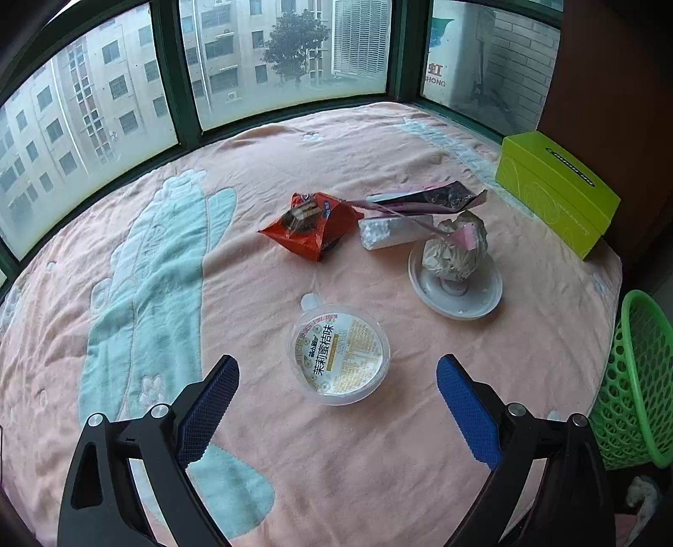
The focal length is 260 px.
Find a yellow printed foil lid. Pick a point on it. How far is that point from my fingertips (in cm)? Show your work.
Where the fingertips would meet: pixel (335, 354), depth: about 13.1 cm
Yellow printed foil lid: pixel (338, 352), depth: about 16.5 cm
Ahead = object depth - fingertip depth = 16.5 - 13.1 = 3.4 cm
Right of the fingertips: about 0.2 cm
Down from the fingertips: about 0.8 cm
Straight-line distance = sqrt(ahead^2 + right^2 + down^2) = sqrt(3.4^2 + 0.2^2 + 0.8^2) = 3.5 cm
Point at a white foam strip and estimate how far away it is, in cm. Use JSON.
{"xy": [393, 232], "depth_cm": 21.3}
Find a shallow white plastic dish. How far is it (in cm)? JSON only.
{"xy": [472, 298], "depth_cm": 21.8}
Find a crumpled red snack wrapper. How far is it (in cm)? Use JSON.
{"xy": [313, 224], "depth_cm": 24.4}
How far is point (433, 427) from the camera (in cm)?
15.9
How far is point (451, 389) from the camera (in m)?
0.09
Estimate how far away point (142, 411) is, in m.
0.16
